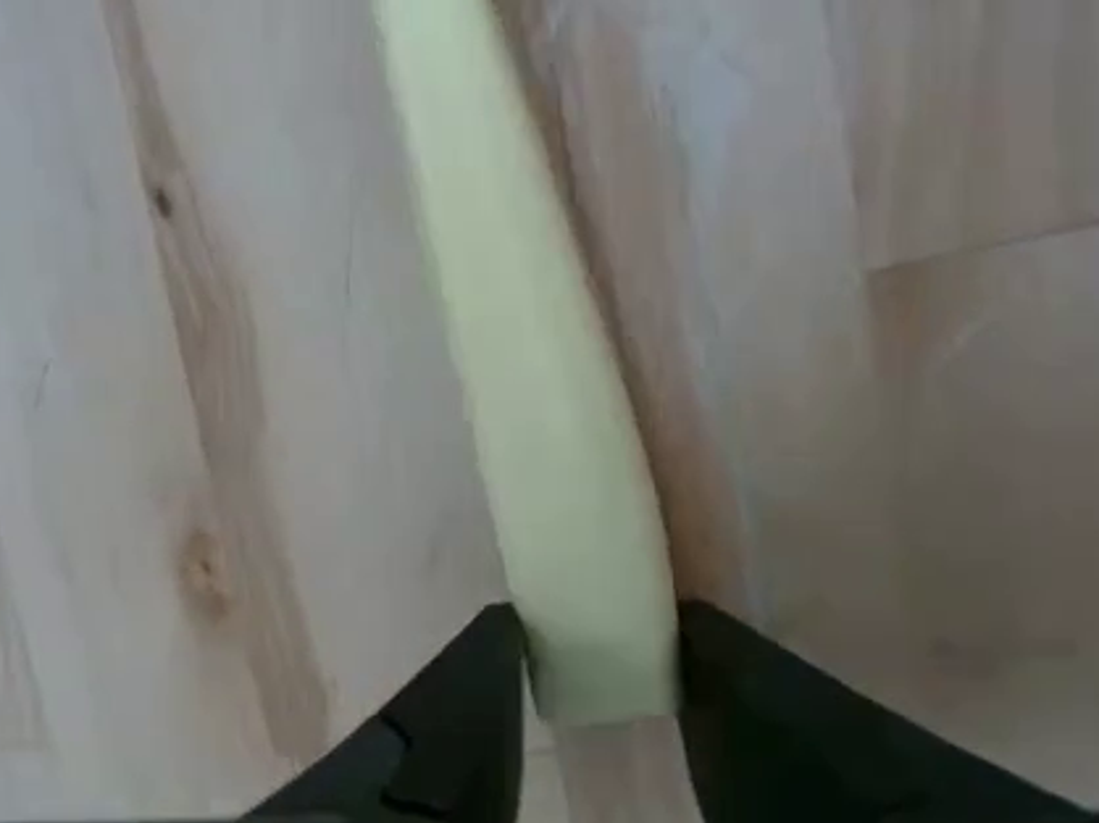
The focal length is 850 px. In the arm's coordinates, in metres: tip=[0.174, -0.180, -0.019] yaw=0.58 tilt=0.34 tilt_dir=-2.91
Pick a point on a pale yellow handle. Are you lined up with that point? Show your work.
Pale yellow handle: at (566, 474)
Going straight down, the gripper lands at: (590, 632)
Error right in the image: about -0.001 m
Error up in the image: about 0.024 m
Image right, in the arm's axes = (cos(yaw), sin(yaw)) = (cos(0.58), sin(0.58)) = (0.836, 0.548)
Image up, in the arm's axes = (-sin(yaw), cos(yaw)) = (-0.548, 0.836)
Move = error right * image right + error up * image up = -0.001 * (0.836, 0.548) + 0.024 * (-0.548, 0.836) = (-0.014, 0.020) m
Goal = tip + move = (0.174, -0.180) + (-0.014, 0.020) = (0.160, -0.160) m
Distance to move = sqrt((-0.014)^2 + 0.020^2) = 0.024 m
Lined up (within 0.02 m)? 0.024 >= 0.02, so no
